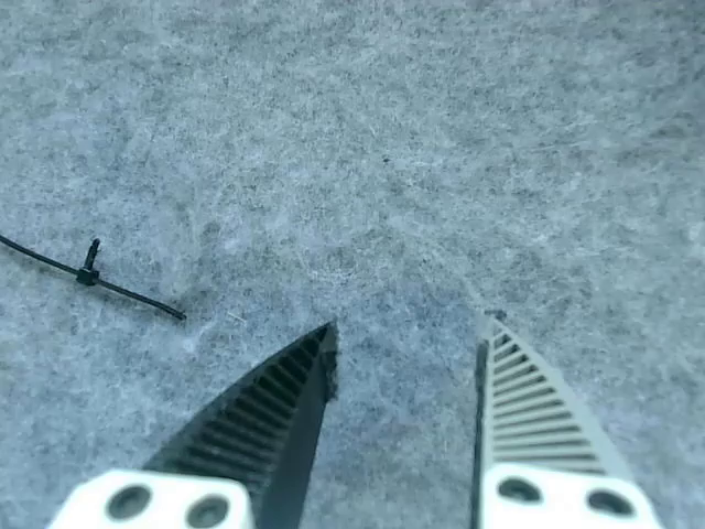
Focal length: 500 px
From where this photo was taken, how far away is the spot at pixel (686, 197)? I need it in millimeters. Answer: ~133 mm.
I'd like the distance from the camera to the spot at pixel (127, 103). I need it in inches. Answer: ~6.4 in.
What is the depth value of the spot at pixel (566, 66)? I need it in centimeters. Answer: ~14.4 cm.
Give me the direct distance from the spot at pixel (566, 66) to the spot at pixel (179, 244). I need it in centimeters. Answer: ~12.5 cm.
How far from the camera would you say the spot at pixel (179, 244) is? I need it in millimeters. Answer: ~152 mm.
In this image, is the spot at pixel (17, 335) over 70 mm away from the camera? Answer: Yes.
